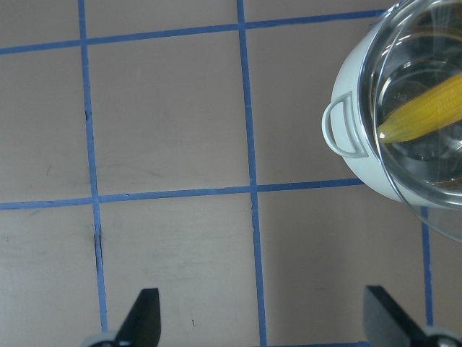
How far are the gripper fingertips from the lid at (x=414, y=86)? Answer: Distance is 389 mm.
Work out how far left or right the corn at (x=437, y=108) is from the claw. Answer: Estimate: 222 mm to the right.
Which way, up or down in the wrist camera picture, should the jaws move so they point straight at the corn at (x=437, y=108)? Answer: Go up to aim at the corn at (x=437, y=108).
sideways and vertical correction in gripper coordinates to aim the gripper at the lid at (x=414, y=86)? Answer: Shift 223 mm to the right and 142 mm up.
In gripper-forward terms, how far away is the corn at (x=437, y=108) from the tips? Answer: About 234 mm along the axis.
